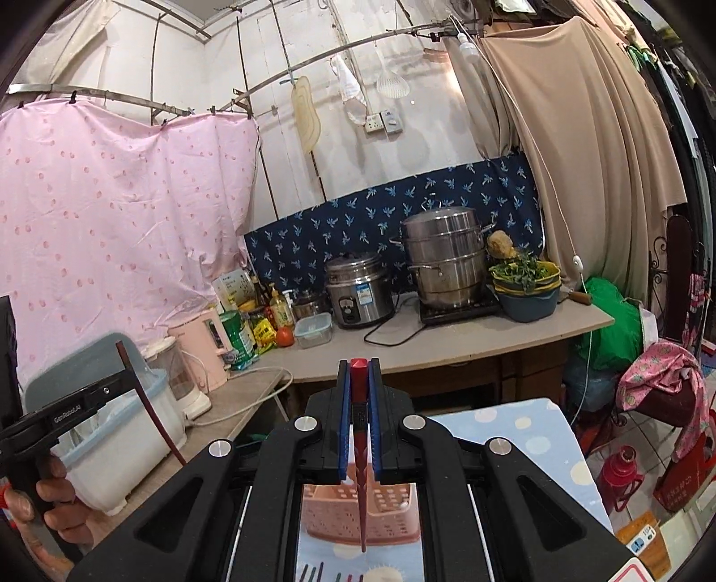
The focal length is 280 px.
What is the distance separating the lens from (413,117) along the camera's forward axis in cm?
112.6

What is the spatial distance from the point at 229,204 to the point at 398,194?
804 mm

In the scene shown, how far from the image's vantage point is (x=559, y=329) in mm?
649

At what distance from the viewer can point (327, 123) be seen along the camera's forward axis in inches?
47.31

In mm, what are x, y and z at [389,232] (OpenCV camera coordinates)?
(133, -306, 1217)

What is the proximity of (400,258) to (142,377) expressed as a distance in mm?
1121

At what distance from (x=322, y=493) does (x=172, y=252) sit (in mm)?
993

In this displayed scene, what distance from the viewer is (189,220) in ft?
3.313

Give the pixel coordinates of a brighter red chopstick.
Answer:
(359, 371)

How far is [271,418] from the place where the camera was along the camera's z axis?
0.861 metres

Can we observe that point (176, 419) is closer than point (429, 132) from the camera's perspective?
Yes

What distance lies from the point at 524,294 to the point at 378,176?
893 mm

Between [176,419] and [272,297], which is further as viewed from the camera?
[272,297]

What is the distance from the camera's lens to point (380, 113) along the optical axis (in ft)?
3.651

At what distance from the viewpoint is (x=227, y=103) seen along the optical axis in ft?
3.630

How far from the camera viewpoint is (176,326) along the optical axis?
731 mm

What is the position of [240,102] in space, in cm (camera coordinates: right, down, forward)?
(-64.5, -106.6, 110.8)

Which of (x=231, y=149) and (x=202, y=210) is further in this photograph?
(x=231, y=149)
